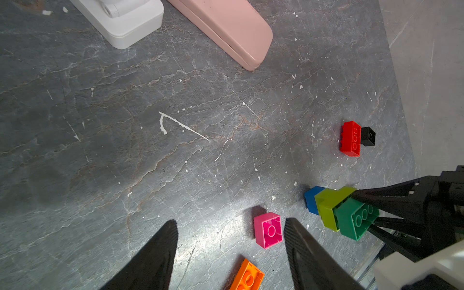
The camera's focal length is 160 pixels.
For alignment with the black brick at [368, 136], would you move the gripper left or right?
right
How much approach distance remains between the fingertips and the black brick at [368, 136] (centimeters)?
approx. 26.1cm
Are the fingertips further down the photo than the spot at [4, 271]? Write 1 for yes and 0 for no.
0
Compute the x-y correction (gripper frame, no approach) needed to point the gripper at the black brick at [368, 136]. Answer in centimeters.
right 30.4cm, down 7.0cm
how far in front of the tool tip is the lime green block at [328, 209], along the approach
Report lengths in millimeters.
approx. 91mm
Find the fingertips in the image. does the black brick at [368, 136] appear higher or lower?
higher
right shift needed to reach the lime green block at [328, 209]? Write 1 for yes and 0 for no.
1
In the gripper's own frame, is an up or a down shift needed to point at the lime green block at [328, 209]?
down
